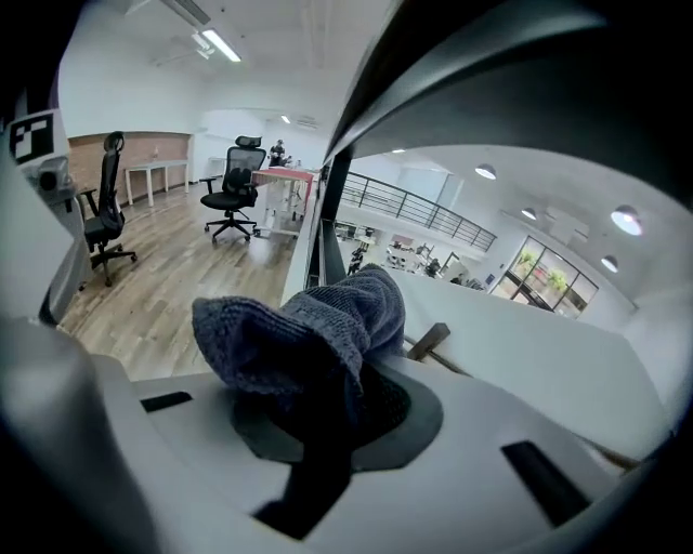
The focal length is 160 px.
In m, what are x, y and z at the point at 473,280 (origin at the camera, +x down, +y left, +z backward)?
(0.300, -5.698, -6.143)

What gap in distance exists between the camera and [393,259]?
20.351 ft

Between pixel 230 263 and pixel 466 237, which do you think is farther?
pixel 466 237

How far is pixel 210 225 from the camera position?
1.789 metres

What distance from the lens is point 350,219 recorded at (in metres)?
4.340

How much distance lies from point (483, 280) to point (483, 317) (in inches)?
260.39

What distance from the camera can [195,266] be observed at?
1.164 m

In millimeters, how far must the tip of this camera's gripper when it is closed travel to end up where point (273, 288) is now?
1277

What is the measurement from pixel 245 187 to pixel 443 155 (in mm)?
5305

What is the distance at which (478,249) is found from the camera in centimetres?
573.0

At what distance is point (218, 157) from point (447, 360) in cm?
753.8

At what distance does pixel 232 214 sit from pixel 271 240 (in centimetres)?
57.9

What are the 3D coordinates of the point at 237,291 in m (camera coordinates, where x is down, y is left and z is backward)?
(0.134, 0.815, -1.116)

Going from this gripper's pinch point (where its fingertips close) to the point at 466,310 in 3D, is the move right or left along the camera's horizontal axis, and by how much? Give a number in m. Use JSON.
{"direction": "right", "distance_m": 1.166}

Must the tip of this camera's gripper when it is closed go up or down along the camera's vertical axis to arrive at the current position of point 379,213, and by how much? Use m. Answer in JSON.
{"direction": "up", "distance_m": 1.738}

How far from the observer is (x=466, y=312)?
1.327 m

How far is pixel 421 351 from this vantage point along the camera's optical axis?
5.375 feet

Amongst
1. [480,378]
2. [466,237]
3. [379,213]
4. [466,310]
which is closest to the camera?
[480,378]

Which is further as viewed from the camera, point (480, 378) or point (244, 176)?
point (244, 176)

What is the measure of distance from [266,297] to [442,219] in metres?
5.992

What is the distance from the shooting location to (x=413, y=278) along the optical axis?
2238 millimetres

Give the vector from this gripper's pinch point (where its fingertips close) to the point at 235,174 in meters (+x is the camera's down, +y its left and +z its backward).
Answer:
(-1.234, 1.288, -1.448)

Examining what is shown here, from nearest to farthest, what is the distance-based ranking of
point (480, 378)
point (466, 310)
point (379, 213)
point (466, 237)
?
1. point (480, 378)
2. point (466, 310)
3. point (379, 213)
4. point (466, 237)

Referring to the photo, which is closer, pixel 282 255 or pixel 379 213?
pixel 282 255

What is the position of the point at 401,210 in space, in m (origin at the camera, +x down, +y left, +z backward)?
(-2.017, -1.787, -4.843)

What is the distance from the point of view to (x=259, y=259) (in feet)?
4.938

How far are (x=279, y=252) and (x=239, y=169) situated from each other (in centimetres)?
115.1
